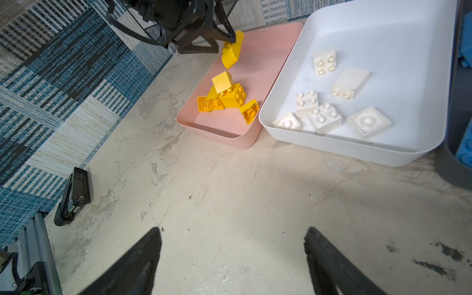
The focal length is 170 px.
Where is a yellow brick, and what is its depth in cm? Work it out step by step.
Location: (223, 80)
Endpoints: (214, 87), (231, 77)
Size in the image = sqrt((231 - 214)^2 + (87 - 77)^2) = 20 px
Physical size: about 3.6 cm
Distance from the camera = focal length * physical size / size in the image = 170 * 3.6 / 20 = 30.6 cm
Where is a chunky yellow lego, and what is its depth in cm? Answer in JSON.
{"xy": [231, 50], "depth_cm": 28.3}
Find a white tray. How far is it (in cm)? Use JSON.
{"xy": [390, 38], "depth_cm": 26.4}
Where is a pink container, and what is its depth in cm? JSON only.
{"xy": [268, 44], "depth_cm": 39.3}
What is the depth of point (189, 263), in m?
0.228
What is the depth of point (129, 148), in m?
0.459
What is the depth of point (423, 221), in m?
0.152
